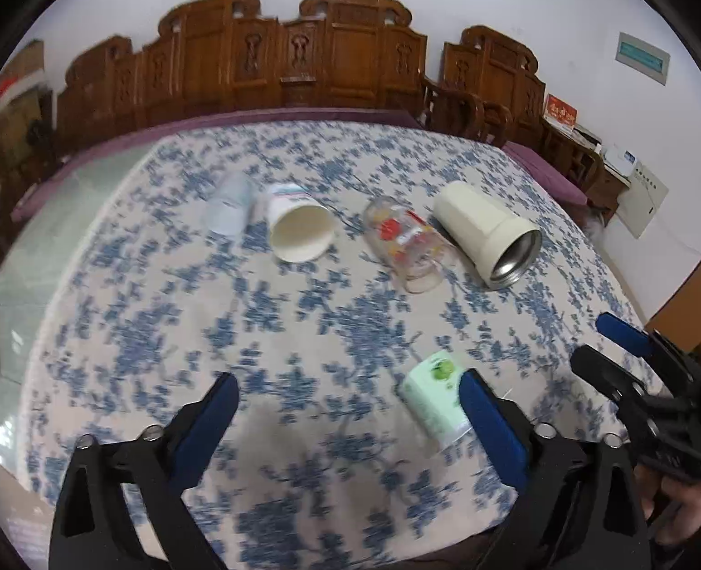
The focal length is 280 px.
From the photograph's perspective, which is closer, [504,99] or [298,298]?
[298,298]

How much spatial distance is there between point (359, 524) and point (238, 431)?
11.5cm

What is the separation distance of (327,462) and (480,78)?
1666mm

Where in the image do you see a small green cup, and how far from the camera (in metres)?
(434, 393), 0.162 metres

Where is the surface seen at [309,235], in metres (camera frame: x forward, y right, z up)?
(0.289, -0.043, 0.052)

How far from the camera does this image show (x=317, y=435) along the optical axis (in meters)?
0.188

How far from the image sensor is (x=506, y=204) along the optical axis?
46.4 cm

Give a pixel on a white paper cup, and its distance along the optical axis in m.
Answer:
[298, 228], 0.277 m

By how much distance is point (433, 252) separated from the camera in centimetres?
29.8

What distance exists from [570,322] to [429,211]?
26.5cm

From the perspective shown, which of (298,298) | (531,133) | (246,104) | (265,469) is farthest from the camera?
(531,133)

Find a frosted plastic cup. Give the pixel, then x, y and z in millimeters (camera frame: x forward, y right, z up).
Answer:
(230, 205), at (299, -141, 95)

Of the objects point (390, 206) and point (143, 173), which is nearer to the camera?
point (390, 206)

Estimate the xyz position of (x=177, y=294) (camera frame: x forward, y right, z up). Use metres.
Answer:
(0.253, -0.183, -0.008)

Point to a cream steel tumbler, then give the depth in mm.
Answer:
[489, 234], 272 mm

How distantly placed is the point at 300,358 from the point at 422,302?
0.449ft

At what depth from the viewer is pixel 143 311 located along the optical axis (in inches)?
9.19

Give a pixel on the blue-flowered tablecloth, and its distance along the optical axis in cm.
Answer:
[305, 332], 24.7 cm

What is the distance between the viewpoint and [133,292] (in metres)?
0.246

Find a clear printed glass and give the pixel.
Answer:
[407, 246]

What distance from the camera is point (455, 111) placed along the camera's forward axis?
2.696 ft

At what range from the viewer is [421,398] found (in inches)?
6.48

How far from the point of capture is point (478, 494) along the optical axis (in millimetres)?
161
